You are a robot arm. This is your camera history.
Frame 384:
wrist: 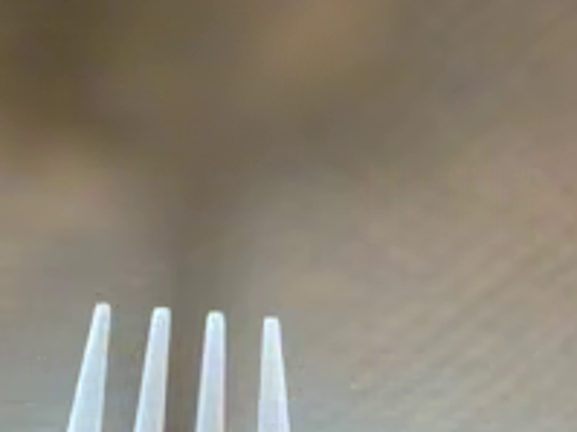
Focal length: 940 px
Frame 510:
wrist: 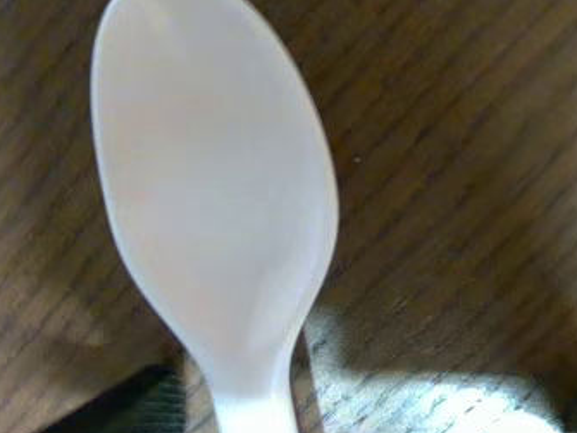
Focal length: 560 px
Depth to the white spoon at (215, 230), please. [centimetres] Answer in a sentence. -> From the viewpoint of this photo, the white spoon at (215, 230) is 9.0 cm away.
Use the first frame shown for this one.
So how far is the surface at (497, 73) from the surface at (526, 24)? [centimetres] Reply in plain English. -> Straight-line distance, the surface at (497, 73) to the surface at (526, 24): 1.0 cm.
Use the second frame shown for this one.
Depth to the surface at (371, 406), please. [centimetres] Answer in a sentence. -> The z-distance from the camera to the surface at (371, 406) is 9.7 cm.
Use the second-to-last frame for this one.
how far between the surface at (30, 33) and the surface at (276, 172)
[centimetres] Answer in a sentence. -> The surface at (276, 172) lies at a distance from the surface at (30, 33) of about 5.2 cm.
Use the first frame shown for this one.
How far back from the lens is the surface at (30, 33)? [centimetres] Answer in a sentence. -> The camera sees the surface at (30, 33) at a depth of 17.3 cm.
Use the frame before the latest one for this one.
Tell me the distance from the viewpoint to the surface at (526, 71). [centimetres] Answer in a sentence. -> The z-distance from the camera to the surface at (526, 71) is 18.0 cm.
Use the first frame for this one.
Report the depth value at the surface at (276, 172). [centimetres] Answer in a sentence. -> The surface at (276, 172) lies at roughly 17.7 cm from the camera.
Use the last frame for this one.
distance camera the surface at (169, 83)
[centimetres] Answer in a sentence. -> The depth of the surface at (169, 83) is 8.5 cm.
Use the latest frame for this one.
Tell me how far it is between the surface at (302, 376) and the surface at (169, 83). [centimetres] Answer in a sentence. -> The vector from the surface at (302, 376) to the surface at (169, 83) has a length of 5.3 cm.
